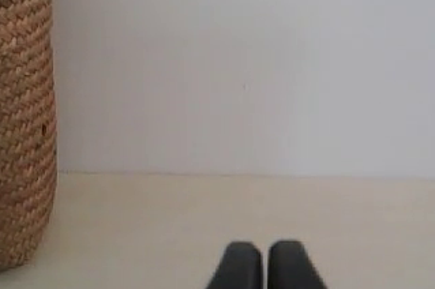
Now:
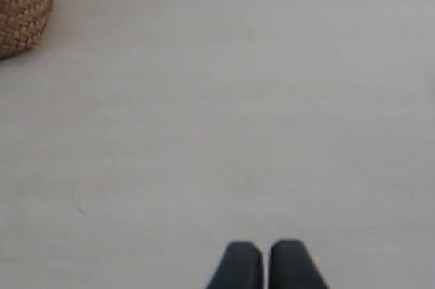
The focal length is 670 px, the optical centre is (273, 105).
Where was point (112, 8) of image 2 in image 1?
[105, 222]
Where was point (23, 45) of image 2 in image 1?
[16, 261]
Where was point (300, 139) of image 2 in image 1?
out of view
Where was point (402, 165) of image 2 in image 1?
out of view
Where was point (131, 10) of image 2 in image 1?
[124, 225]
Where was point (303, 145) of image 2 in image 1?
out of view
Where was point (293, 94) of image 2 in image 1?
out of view
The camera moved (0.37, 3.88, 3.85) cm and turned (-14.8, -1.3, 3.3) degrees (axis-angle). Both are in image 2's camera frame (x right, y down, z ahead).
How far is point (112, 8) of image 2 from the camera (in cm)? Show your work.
Match in image 1: (105, 222)
Lens distortion: small
Corrected for the turn = (105, 222) rotated by (14.8, 1.3, -3.3) degrees = (125, 56)
Disparity in y = 56 − 8 = 48 px
Pixels from centre = 56 − 105 = -49 px
Depth = (focal length × move down − pixels from centre × move ahead) ÷ disparity = (670 × 3.88 − (-49) × 3.85) ÷ 48 = (2599.6 − (-188.65)) ÷ 48 = 2788.25 ÷ 48 = 58.1 cm
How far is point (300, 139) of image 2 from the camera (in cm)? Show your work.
Match in image 1: out of view, so can't triangulate
Estimated depth ≈ 42.5 cm
